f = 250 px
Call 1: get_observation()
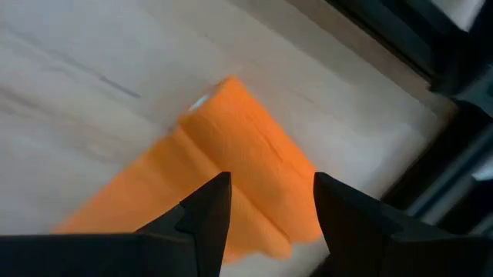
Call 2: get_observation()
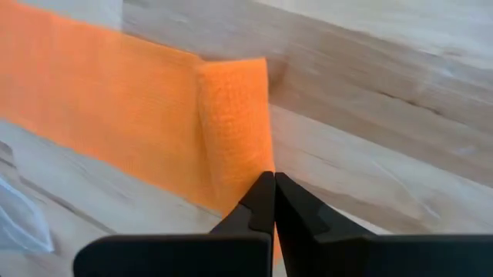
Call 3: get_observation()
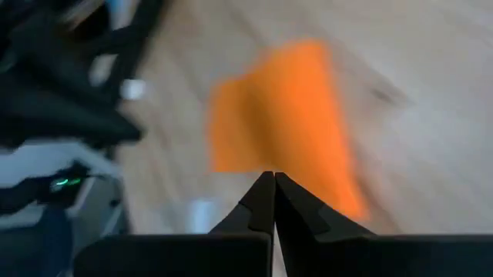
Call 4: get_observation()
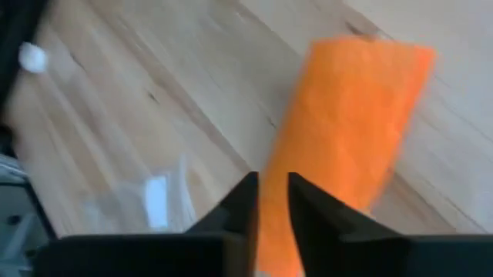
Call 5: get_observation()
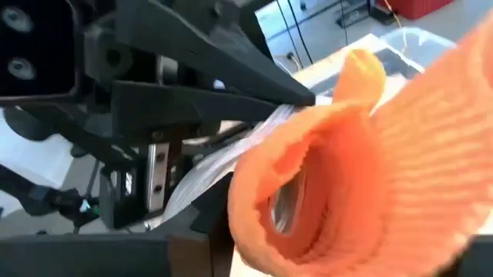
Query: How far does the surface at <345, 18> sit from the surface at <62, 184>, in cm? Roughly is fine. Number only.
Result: 333
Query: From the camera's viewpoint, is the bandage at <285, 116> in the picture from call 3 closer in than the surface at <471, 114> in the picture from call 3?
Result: No.
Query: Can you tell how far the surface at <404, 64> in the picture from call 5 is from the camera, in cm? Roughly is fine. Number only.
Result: 60
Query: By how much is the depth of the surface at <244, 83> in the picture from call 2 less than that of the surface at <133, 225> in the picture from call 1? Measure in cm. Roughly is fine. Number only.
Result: 3
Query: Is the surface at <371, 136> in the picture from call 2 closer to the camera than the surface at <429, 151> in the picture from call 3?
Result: Yes.
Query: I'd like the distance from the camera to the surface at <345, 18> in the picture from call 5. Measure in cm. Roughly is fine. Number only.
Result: 237
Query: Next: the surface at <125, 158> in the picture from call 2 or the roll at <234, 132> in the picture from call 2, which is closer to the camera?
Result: roll at <234, 132> in the picture from call 2
